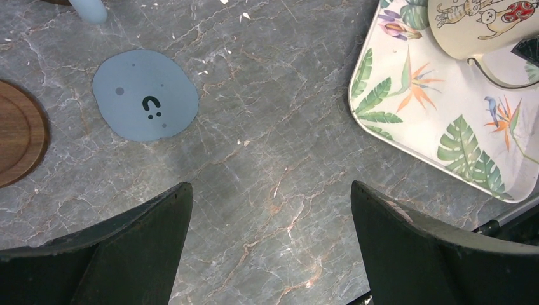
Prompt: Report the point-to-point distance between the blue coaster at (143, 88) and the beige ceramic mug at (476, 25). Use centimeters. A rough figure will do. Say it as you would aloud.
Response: Thirty-five centimetres

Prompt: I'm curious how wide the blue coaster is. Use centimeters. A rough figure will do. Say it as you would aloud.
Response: Eight centimetres

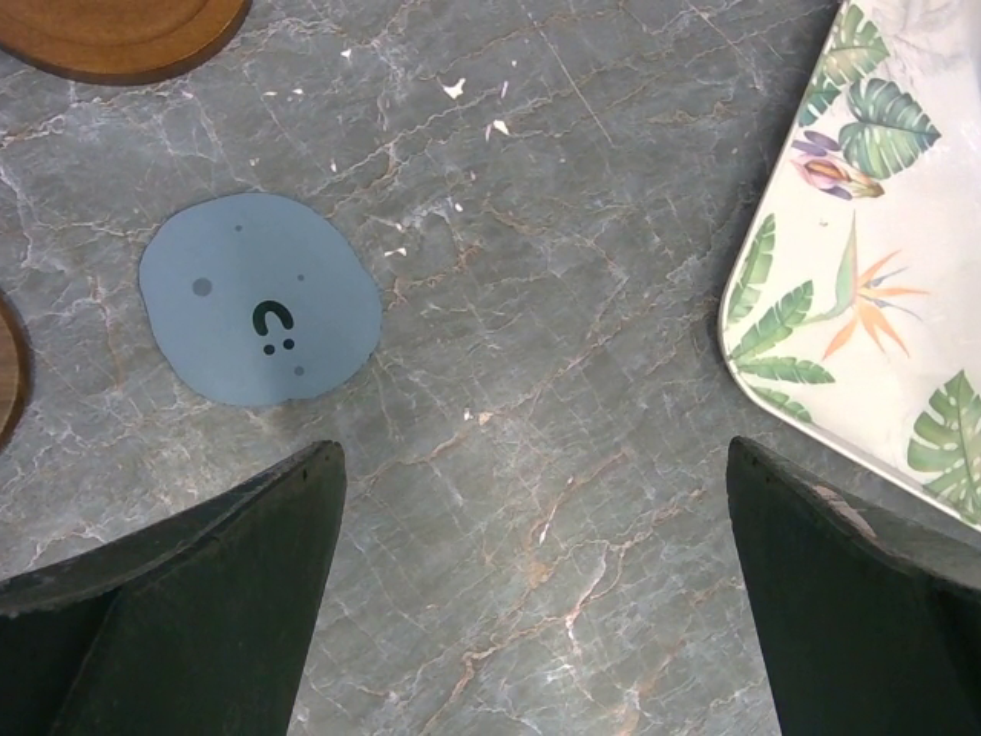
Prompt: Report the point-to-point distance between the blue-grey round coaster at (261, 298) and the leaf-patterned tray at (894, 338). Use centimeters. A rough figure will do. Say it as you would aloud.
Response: Thirty-two centimetres

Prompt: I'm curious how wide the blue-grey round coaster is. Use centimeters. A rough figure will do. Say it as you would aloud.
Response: Eight centimetres

